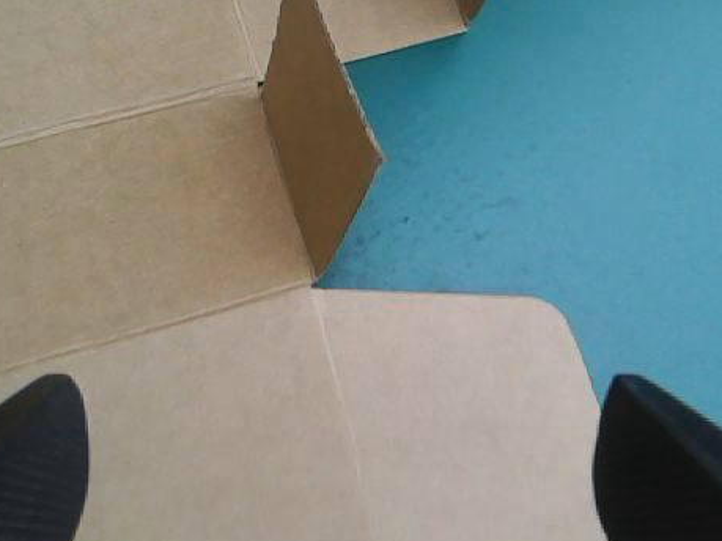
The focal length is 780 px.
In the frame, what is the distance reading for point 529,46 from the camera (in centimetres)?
36.6

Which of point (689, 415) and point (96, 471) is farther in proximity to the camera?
point (96, 471)

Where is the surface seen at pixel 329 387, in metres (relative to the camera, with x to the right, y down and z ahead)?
(-0.013, 0.048, 0.321)

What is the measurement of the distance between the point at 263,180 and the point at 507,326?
12.2 cm

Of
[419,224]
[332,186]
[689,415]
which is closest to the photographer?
[689,415]

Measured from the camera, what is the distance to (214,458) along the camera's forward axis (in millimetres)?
310

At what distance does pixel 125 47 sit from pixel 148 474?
0.608ft

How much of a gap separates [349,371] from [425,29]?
16.4 cm

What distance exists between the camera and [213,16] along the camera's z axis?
0.35 metres

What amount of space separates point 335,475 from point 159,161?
0.498 feet

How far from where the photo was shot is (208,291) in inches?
12.75

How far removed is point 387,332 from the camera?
0.33 m

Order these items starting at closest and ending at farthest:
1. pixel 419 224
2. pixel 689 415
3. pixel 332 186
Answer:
pixel 689 415, pixel 332 186, pixel 419 224

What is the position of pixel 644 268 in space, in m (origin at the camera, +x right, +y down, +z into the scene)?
(0.124, -0.001, 0.348)

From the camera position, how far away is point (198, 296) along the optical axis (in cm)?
32.3

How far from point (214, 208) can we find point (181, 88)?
5.8 centimetres

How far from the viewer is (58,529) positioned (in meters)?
0.11

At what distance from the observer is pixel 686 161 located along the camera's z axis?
361 mm

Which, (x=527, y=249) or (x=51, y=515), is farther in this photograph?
(x=527, y=249)

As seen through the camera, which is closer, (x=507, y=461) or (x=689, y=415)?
(x=689, y=415)

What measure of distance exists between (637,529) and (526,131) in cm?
26.6

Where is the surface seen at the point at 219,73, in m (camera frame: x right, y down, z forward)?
(-0.064, -0.090, 0.346)

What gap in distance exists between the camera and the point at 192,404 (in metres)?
0.31
